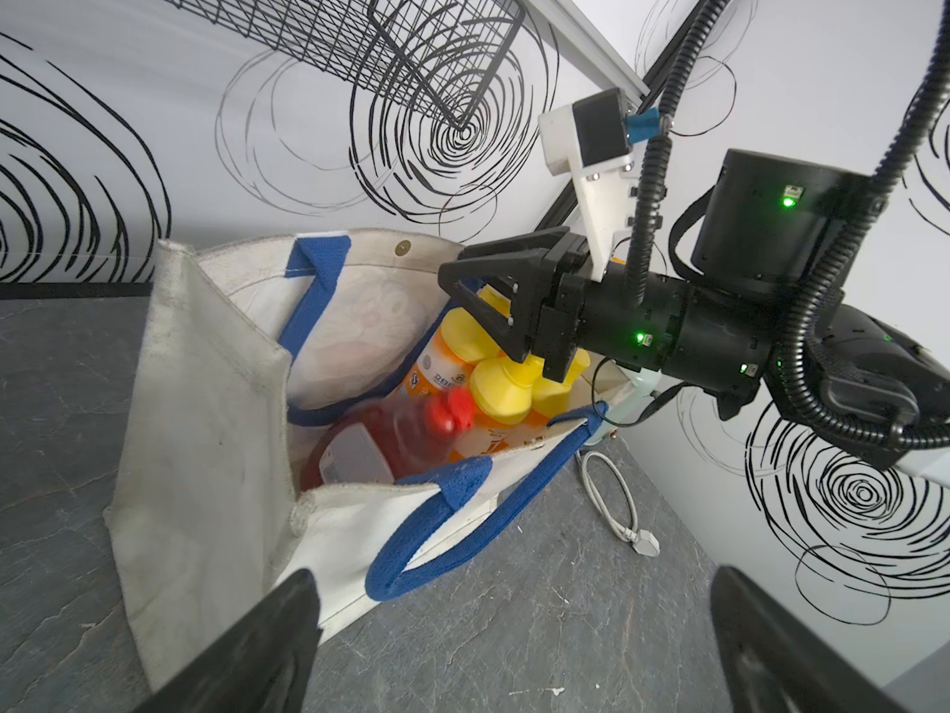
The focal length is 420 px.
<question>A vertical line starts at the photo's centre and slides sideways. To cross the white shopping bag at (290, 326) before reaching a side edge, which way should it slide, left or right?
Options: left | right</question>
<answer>left</answer>
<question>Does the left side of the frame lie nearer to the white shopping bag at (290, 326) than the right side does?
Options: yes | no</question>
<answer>yes</answer>
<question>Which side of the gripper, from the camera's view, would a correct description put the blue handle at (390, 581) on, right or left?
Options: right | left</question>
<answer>left</answer>
